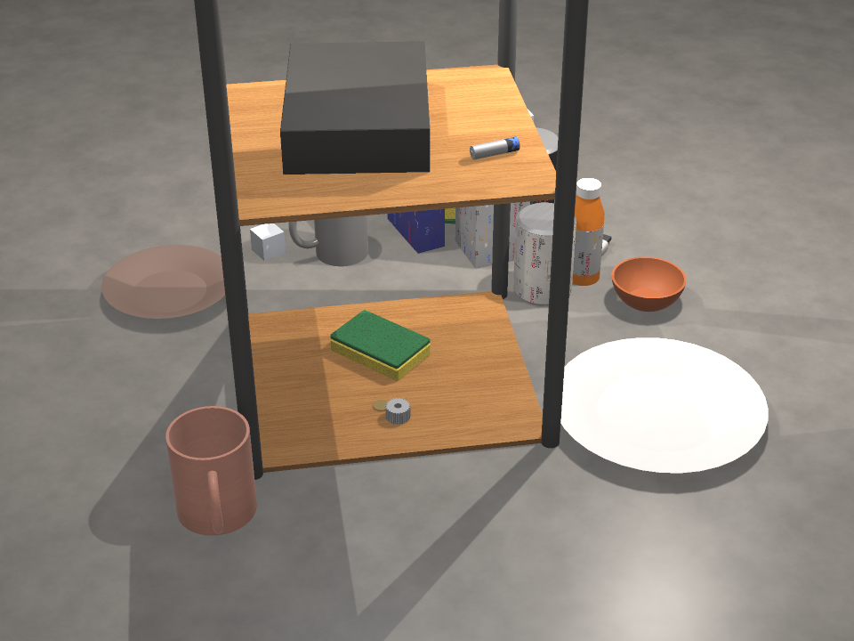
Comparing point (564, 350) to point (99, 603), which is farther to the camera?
point (564, 350)

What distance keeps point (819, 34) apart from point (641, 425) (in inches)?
44.19

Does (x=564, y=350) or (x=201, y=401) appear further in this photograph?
(x=201, y=401)

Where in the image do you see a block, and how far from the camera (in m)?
(268, 240), 1.852 m

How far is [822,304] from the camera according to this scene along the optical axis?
1779 millimetres

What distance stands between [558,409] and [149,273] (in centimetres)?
60.4

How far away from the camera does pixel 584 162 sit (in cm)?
207.2

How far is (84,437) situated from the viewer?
157.8 centimetres

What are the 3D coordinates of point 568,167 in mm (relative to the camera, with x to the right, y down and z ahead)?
(135, -145, 1354)

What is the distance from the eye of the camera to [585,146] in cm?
211.1

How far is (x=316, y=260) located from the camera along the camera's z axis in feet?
6.120

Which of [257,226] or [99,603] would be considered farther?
[257,226]

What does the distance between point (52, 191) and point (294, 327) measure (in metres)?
0.498

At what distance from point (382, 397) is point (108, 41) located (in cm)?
108.8

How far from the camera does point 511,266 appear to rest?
185.2 cm

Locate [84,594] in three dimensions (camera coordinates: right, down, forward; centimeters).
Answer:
(-33.5, 26.7, 138.8)

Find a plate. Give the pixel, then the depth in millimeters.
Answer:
(662, 405), 1613 millimeters

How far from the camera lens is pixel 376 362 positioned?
1.650 metres

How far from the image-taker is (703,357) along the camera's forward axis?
166.6 centimetres
